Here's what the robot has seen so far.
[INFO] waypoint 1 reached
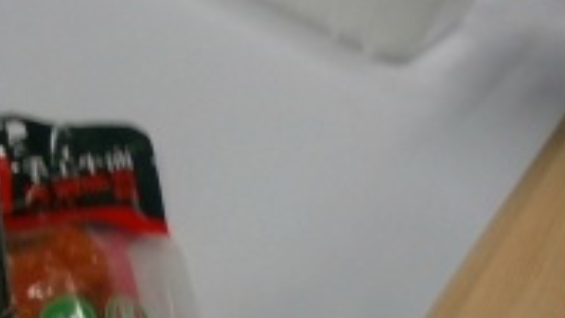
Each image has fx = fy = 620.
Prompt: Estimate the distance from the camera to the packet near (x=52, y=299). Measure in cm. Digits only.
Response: 19

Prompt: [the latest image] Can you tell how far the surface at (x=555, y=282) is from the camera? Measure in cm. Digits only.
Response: 31

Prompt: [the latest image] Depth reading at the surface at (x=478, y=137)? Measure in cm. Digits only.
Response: 37

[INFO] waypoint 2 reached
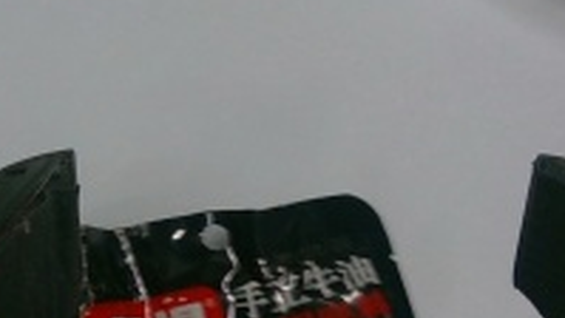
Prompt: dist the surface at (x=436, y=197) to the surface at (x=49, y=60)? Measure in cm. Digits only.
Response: 15

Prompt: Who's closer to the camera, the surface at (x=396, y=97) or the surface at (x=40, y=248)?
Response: surface at (x=40, y=248)

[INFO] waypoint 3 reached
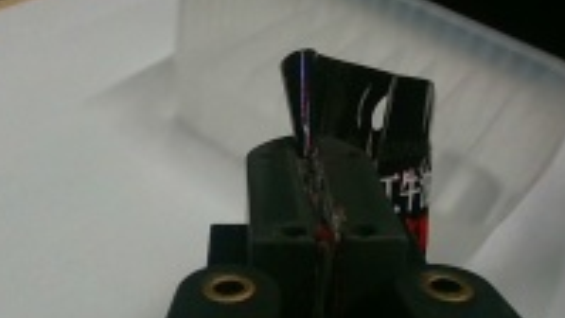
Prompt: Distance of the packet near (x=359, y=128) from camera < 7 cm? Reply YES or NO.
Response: NO

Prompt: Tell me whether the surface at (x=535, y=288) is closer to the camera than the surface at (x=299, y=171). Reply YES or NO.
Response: NO

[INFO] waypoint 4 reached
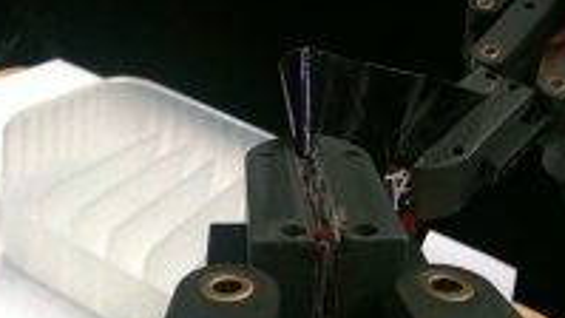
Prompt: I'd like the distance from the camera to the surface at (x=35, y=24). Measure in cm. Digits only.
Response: 131

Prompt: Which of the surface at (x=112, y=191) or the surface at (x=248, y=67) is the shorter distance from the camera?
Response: surface at (x=112, y=191)

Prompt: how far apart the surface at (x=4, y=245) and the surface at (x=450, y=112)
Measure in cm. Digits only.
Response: 30

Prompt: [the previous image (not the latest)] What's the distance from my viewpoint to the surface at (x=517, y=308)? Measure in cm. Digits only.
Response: 36

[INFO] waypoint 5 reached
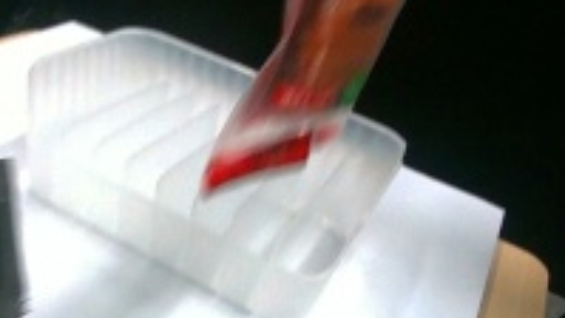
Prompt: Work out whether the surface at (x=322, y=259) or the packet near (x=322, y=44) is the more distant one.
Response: surface at (x=322, y=259)

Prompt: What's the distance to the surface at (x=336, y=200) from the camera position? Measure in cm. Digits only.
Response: 43

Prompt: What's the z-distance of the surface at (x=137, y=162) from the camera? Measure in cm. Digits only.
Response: 37

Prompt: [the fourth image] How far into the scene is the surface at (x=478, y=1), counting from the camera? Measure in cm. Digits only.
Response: 21

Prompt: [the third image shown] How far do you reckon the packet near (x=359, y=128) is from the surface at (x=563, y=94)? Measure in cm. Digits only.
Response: 30

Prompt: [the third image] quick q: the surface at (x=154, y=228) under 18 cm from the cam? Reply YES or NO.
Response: NO

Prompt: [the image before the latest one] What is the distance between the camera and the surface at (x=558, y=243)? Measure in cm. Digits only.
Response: 110

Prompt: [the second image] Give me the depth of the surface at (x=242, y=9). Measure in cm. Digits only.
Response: 27

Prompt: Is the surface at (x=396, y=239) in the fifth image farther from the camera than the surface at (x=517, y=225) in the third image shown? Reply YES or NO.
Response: YES

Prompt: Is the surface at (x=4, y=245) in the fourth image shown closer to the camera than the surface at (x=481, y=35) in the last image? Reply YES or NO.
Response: YES

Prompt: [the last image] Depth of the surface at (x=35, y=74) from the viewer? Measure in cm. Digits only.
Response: 39

